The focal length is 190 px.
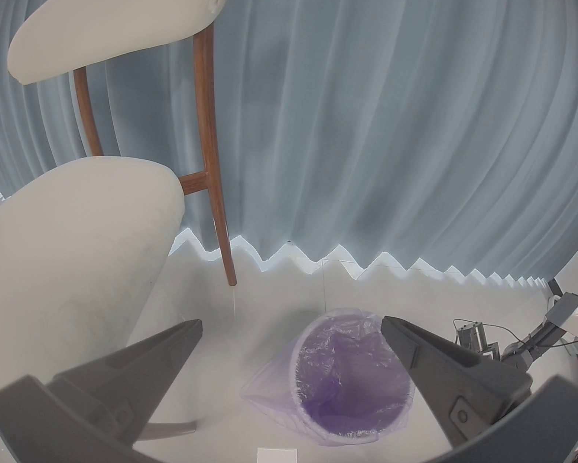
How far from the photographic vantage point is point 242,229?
0.699 m

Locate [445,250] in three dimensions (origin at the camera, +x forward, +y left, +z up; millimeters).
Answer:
(677, -671, -83)

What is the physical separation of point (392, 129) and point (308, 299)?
0.563m

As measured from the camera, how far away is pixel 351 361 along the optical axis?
1.130 ft

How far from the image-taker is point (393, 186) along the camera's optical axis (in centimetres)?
49.5

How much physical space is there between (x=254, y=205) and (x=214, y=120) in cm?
32.1

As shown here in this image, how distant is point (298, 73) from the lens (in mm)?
302

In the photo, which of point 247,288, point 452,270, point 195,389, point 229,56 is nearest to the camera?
point 229,56

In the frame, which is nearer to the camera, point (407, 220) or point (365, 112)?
point (365, 112)

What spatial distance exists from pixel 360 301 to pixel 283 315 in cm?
27.4

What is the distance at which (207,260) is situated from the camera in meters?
0.664

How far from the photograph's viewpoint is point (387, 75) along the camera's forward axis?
27.3 cm

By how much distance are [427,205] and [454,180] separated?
0.128 m

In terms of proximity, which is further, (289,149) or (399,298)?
(399,298)

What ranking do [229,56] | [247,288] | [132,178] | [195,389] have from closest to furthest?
[132,178]
[229,56]
[195,389]
[247,288]

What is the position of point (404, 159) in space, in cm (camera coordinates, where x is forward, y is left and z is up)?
(44.6, -31.0, 19.3)

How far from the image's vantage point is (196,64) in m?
0.188

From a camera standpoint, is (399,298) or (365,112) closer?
(365,112)

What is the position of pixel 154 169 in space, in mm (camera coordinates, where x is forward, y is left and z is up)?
(234, 195, 89)

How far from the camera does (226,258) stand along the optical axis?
1.654 ft

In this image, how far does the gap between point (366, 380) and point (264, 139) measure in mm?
565

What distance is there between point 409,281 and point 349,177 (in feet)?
1.890

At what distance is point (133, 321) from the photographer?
4.59 inches
